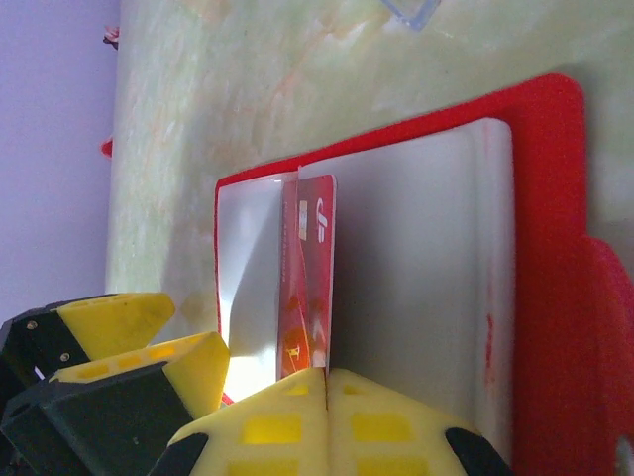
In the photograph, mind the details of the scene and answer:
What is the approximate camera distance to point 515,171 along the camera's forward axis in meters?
0.076

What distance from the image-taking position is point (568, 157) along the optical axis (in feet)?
0.225

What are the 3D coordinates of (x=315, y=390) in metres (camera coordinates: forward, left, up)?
(0.079, 0.001, -0.031)

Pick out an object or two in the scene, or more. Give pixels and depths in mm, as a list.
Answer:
- card holder (540, 248): 71 mm

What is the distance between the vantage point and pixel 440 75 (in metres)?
0.094

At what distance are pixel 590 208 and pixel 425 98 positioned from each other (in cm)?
4.8

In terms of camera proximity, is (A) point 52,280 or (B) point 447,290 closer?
(B) point 447,290

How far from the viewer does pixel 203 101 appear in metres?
0.234

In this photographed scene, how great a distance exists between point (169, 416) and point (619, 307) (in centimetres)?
13.6

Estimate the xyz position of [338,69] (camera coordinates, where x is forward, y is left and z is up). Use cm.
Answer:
(12.7, -0.6, 5.6)

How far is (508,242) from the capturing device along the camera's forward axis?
2.90 inches

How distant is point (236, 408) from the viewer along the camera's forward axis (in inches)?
2.86

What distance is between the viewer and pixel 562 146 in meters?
0.069

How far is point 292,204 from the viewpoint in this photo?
126mm

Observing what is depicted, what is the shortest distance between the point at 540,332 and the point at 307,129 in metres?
0.100

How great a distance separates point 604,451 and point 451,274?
3.8cm

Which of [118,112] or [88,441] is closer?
[88,441]

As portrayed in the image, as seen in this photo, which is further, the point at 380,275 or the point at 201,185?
the point at 201,185
